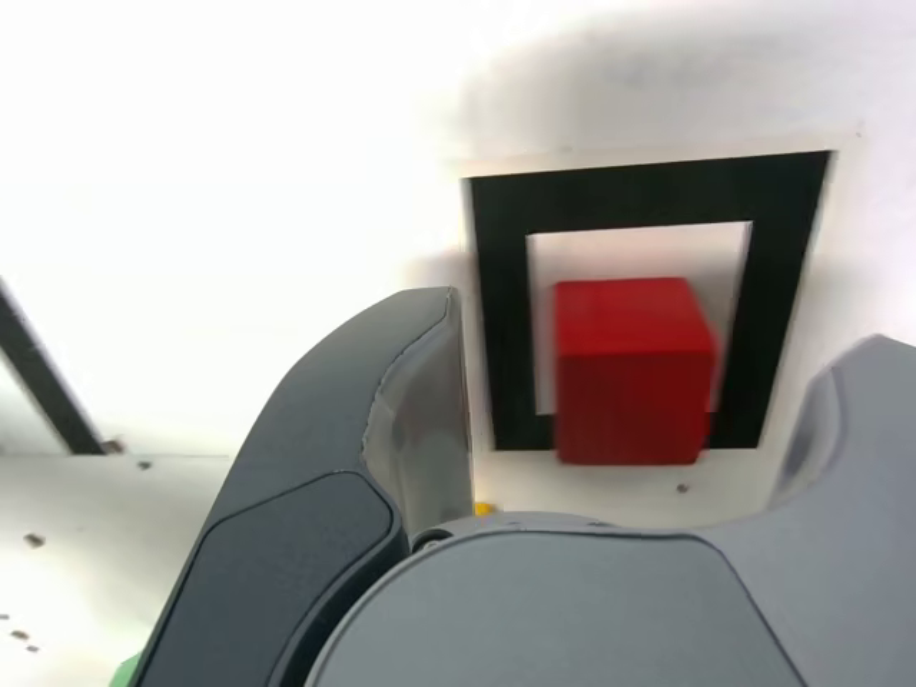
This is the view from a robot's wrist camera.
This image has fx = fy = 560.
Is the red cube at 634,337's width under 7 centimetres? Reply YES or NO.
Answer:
YES
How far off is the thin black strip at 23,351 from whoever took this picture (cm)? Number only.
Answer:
21.6
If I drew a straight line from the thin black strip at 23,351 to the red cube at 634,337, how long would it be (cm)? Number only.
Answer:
22.7
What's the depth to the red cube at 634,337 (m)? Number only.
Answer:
0.146
